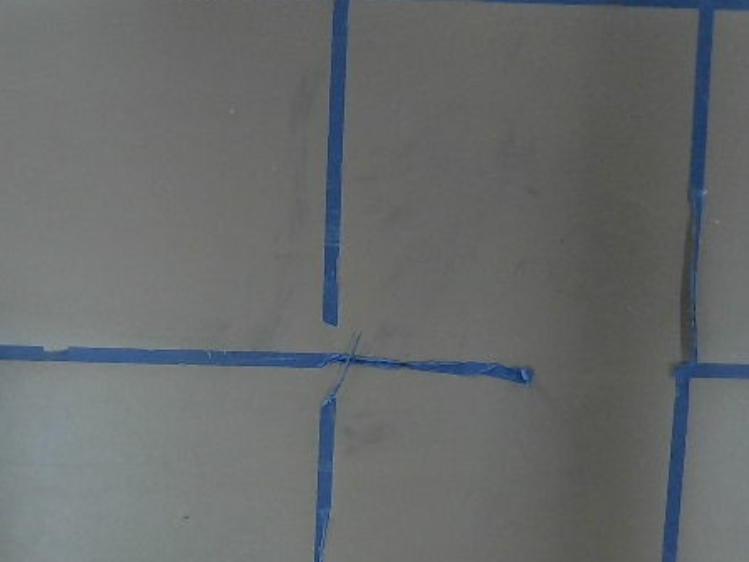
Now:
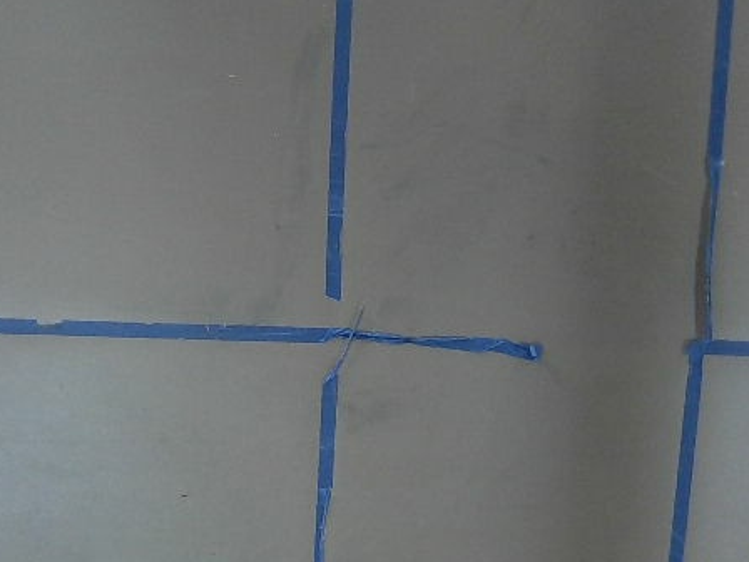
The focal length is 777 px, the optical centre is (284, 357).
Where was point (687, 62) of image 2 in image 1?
[669, 97]
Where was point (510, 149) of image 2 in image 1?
[500, 181]
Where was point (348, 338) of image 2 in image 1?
[345, 363]
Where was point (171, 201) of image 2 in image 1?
[173, 232]
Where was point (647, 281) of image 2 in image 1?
[634, 307]
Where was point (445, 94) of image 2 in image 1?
[437, 128]
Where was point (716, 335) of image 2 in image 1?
[701, 358]
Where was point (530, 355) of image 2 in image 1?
[522, 379]
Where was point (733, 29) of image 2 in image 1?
[712, 65]
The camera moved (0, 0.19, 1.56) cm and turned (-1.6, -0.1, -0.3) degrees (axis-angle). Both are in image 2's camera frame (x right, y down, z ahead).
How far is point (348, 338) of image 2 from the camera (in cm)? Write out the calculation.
In image 1: (345, 363)
Lens distortion: small
Without the rotation = (345, 363) rotated by (1.6, 0.1, 0.3) degrees = (346, 342)
Disparity in y = 342 − 338 = 4 px, too small to triangulate
Depth ≈ 49.5 cm
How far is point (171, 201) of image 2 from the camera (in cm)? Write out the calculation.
In image 1: (173, 232)
Lens distortion: small
Without the rotation = (173, 232) rotated by (1.6, 0.1, 0.3) degrees = (175, 209)
Disparity in y = 209 − 201 = 8 px, too small to triangulate
Depth ≈ 48.5 cm
